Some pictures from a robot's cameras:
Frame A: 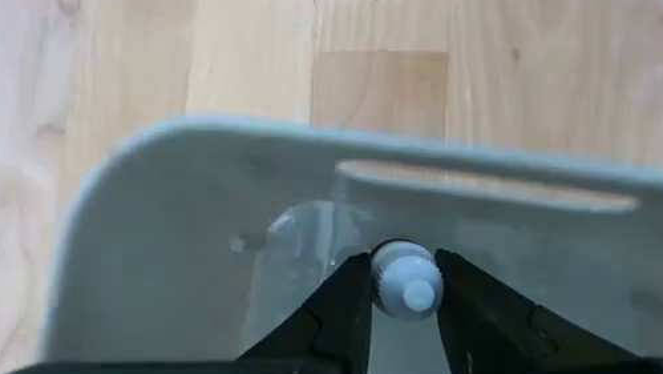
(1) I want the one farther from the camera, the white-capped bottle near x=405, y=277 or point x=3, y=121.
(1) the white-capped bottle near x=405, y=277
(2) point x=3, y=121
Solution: (2)
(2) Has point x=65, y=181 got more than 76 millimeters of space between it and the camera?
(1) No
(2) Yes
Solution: (2)
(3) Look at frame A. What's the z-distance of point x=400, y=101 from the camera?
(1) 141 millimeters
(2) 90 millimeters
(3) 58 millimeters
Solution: (1)
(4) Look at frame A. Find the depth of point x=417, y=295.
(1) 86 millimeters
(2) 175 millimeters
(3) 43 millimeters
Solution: (1)
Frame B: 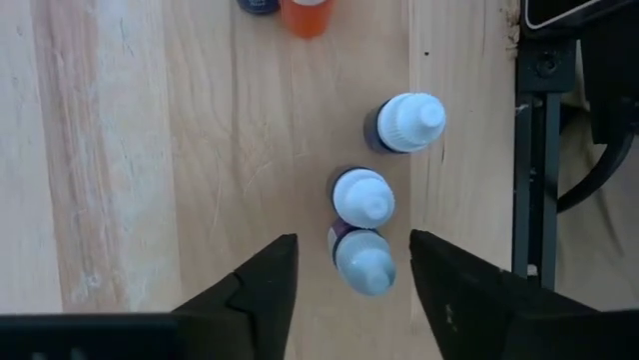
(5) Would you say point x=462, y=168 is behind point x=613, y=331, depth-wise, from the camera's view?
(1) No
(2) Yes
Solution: (2)
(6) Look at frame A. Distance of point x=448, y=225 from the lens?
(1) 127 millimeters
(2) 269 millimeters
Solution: (1)
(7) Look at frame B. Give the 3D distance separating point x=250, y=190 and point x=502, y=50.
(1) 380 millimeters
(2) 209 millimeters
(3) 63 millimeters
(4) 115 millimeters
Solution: (4)
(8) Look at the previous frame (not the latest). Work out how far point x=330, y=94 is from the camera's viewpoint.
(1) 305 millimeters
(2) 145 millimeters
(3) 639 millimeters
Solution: (2)
